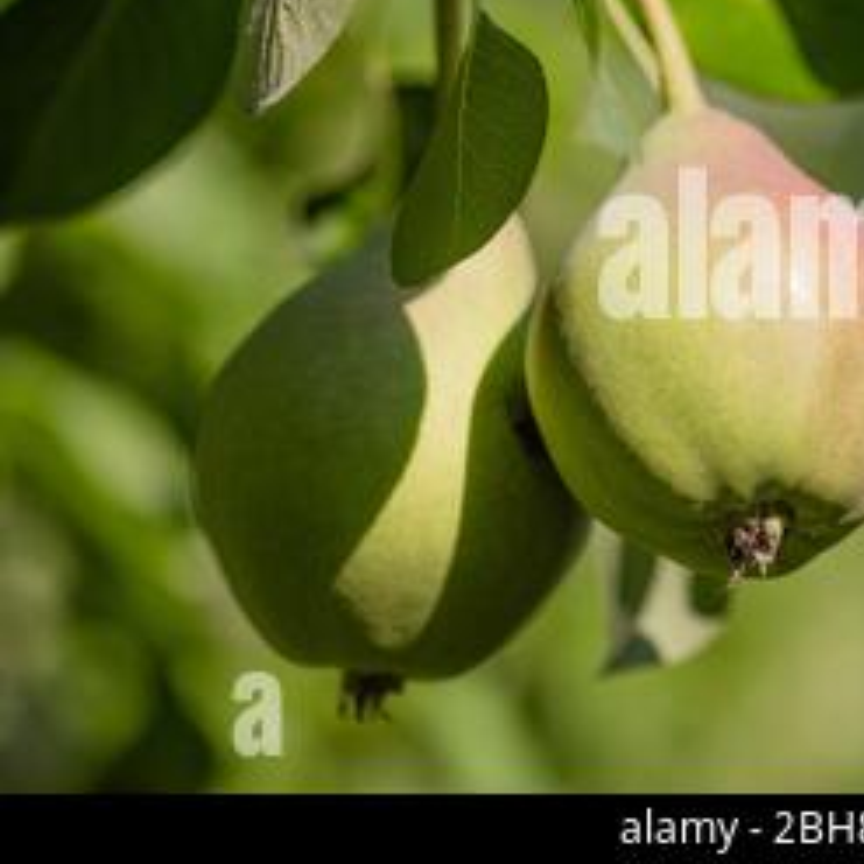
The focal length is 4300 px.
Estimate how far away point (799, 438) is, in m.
0.670
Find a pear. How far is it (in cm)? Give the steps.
Pixel: (386, 470)
Edge pixels: (358, 715), (383, 239)
Apparent span = √((383 − 358)² + (715 − 239)²) = 477 px
Actual span ≈ 7.8 cm
Distance = focal length × actual span / apparent span = 4300 × 7.8 / 477 = 70.3 cm
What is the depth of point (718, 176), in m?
0.691
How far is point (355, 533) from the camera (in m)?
0.700
